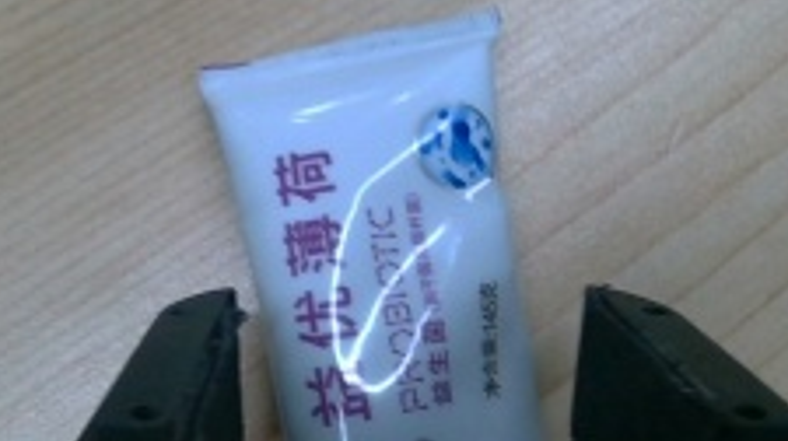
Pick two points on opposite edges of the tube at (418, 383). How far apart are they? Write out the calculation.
Physical size ≈ 3.6 cm
Edges: (277, 402), (531, 368)
Size in the image = sqrt((531 - 277)^2 + (402 - 368)^2) = 256 px
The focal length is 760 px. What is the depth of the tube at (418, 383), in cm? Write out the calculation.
Depth = focal length * physical size / size in the image = 760 * 3.6 / 256 = 10.7 cm
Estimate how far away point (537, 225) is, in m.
0.121
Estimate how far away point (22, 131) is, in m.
0.124
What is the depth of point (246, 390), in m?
0.121
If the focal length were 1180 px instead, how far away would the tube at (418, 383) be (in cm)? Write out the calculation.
Depth = focal length * physical size / size in the image = 1180 * 3.6 / 256 = 16.6 cm
